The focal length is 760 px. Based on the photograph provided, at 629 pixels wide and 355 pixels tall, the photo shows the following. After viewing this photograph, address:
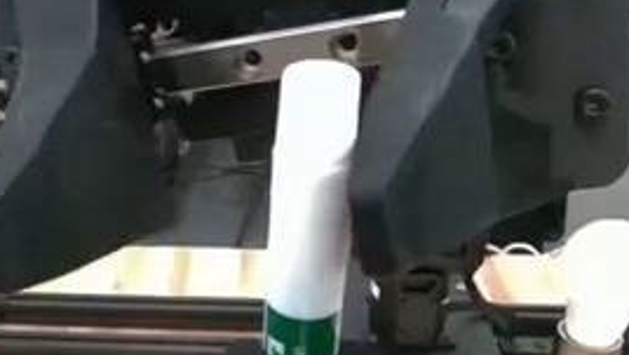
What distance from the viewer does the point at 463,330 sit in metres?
0.571

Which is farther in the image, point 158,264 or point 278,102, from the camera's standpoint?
point 158,264

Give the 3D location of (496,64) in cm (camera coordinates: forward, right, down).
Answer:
(13.5, 3.0, -1.9)

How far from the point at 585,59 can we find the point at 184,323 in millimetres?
493

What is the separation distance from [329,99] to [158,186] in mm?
81

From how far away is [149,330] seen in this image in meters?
0.578

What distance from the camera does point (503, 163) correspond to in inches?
4.99

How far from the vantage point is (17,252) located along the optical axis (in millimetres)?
99

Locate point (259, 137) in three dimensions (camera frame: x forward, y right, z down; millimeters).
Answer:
(177, -13, -9)

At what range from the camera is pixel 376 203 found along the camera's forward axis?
8.1cm

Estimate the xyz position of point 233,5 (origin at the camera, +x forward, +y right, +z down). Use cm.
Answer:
(16.2, -1.7, -3.6)

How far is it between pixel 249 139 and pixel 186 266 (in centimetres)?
51.1

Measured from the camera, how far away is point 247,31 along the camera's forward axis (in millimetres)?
163

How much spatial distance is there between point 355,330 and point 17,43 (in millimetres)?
451

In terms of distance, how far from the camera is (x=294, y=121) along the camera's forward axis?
79mm

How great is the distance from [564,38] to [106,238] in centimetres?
8.3

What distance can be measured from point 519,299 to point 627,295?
0.631 ft

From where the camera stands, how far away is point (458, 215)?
3.92 inches

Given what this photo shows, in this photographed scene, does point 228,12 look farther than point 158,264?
No

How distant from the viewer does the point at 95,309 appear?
0.593 metres
